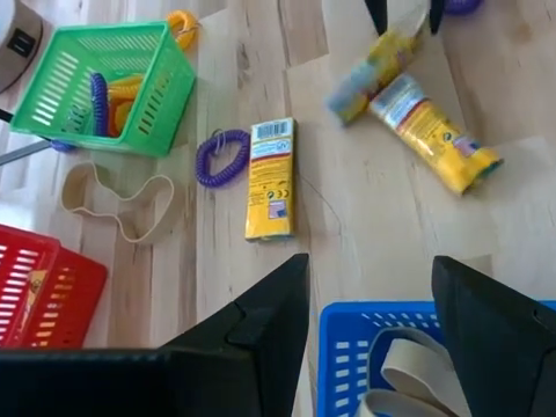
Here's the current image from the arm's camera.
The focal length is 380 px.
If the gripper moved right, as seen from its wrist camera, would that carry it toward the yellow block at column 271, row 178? No
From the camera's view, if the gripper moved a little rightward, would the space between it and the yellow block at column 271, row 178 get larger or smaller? Larger
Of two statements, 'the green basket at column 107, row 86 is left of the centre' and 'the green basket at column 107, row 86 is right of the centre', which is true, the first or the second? The first
